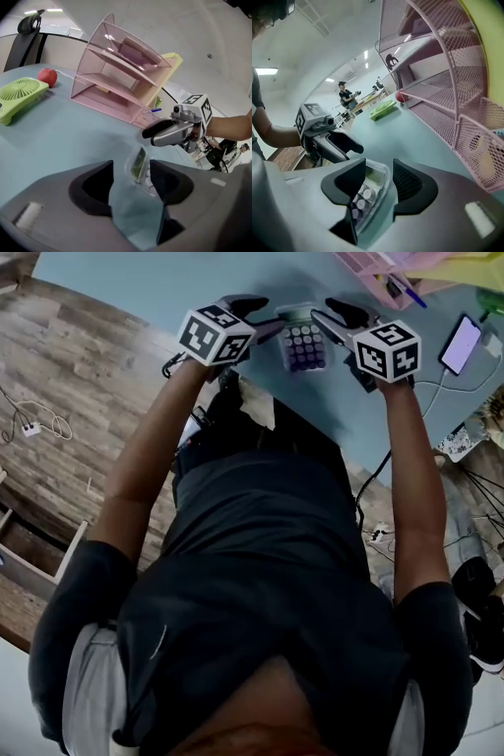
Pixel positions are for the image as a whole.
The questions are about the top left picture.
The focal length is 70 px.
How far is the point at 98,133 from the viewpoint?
0.594ft

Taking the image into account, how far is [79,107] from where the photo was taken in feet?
0.68

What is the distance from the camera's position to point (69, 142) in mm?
127

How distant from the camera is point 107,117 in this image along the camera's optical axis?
0.817ft

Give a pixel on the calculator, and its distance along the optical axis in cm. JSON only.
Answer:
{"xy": [140, 164], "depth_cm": 15.3}

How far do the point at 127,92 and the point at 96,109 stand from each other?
14.9 cm

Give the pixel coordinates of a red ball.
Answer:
[47, 76]

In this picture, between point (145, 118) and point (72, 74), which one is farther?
point (72, 74)

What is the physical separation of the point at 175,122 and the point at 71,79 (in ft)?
1.66

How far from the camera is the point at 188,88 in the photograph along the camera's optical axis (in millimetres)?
2973

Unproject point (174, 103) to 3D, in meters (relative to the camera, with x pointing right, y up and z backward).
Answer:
(0.651, 0.307, -0.870)

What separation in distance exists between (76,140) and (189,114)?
25.8cm

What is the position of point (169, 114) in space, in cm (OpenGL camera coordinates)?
(64.5, 16.5, -98.9)

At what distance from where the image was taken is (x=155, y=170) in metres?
0.08

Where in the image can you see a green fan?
[15,99]

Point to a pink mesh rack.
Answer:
(116, 73)

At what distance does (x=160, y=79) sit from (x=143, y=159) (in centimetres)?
27.1

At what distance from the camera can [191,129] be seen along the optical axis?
13.5 centimetres

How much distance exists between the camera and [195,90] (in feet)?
8.65

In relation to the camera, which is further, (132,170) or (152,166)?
(132,170)

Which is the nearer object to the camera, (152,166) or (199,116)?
(152,166)
